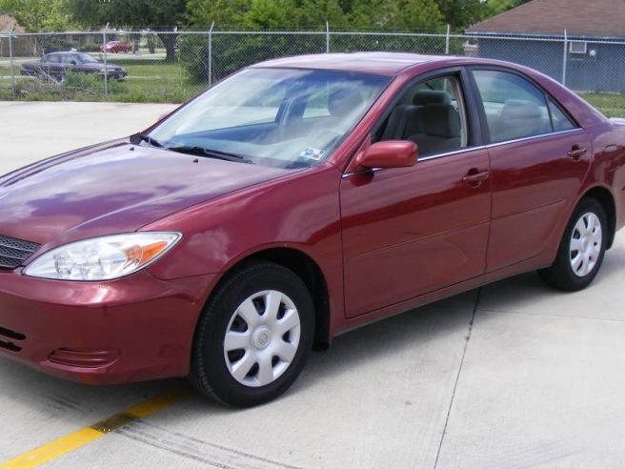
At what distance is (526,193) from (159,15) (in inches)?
1819

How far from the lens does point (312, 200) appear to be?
4.22m

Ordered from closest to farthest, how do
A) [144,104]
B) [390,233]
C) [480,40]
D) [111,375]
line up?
[111,375], [390,233], [144,104], [480,40]

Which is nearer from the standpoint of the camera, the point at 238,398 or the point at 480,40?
the point at 238,398

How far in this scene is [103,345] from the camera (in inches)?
144

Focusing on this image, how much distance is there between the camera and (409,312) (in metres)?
5.66

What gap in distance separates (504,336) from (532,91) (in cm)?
164

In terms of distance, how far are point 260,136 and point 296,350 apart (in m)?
1.27

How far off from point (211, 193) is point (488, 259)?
1930mm

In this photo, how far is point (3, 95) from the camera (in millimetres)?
22198

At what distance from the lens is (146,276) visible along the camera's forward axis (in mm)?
3668

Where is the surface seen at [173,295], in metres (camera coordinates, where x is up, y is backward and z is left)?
(-0.25, -3.71, 0.58)

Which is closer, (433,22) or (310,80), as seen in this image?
(310,80)

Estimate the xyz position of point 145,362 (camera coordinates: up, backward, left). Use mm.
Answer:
(-542, -3748, 708)

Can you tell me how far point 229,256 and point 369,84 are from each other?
1.55 m

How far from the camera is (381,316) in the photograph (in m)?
4.68

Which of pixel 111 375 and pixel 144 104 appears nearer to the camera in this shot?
pixel 111 375

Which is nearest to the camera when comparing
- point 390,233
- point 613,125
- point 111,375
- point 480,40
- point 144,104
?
point 111,375

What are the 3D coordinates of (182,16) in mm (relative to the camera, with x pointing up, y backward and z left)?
(11808, -48167, 7054)

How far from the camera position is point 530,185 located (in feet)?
17.7

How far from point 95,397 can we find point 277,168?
1415 millimetres

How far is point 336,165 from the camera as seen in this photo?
173 inches

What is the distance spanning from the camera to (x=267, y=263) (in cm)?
405
